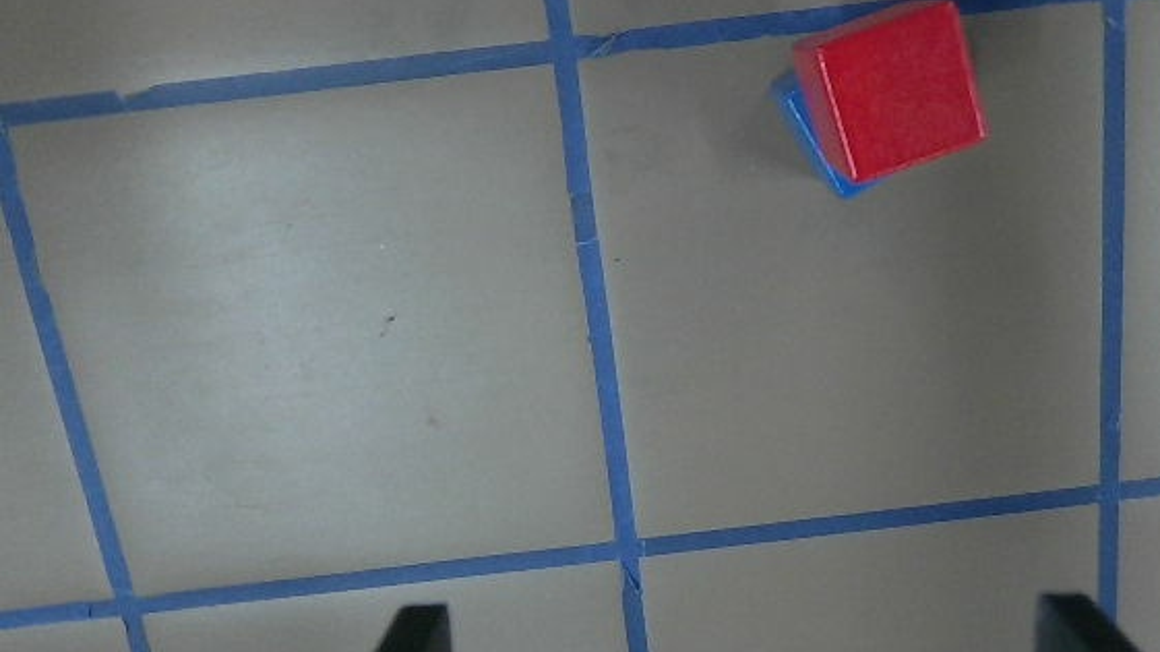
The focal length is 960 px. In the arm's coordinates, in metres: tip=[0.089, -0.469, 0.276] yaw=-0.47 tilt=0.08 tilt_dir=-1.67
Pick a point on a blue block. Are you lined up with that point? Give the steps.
Blue block: at (788, 92)
Where the gripper would land: (674, 285)
Offset right in the picture ≈ 0.045 m
Offset up in the picture ≈ 0.086 m
Picture right, in the arm's axes = (cos(yaw), sin(yaw)) = (cos(-0.47), sin(-0.47)) = (0.892, -0.453)
Picture up, in the arm's axes = (-sin(yaw), cos(yaw)) = (0.453, 0.892)
Move = offset right * picture right + offset up * picture up = 0.045 * (0.892, -0.453) + 0.086 * (0.453, 0.892) = (0.079, 0.056) m
Goal = tip + move = (0.089, -0.469) + (0.079, 0.056) = (0.168, -0.413) m
Distance to move = sqrt(0.079^2 + 0.056^2) = 0.097 m
Lined up (within 0.02 m)? 0.097 >= 0.02, so no
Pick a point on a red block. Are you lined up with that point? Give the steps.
Red block: at (883, 77)
Where the gripper would land: (674, 285)
Offset right in the picture ≈ 0.068 m
Offset up in the picture ≈ 0.089 m
Picture right, in the arm's axes = (cos(yaw), sin(yaw)) = (cos(-0.47), sin(-0.47)) = (0.892, -0.453)
Picture up, in the arm's axes = (-sin(yaw), cos(yaw)) = (0.453, 0.892)
Move = offset right * picture right + offset up * picture up = 0.068 * (0.892, -0.453) + 0.089 * (0.453, 0.892) = (0.101, 0.049) m
Goal = tip + move = (0.089, -0.469) + (0.101, 0.049) = (0.190, -0.420) m
Distance to move = sqrt(0.101^2 + 0.049^2) = 0.112 m
Lined up (within 0.02 m)? 0.112 >= 0.02, so no
